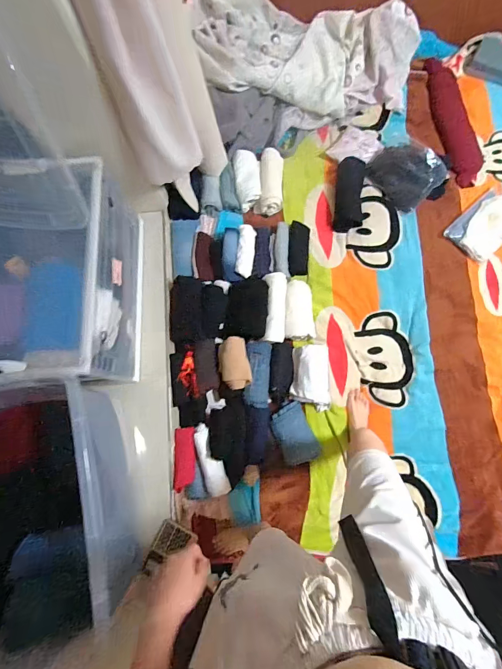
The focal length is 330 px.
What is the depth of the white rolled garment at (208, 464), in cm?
125.9
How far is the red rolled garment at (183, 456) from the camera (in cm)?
126.0
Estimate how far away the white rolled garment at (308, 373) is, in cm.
129.3
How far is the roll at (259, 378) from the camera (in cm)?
131.1
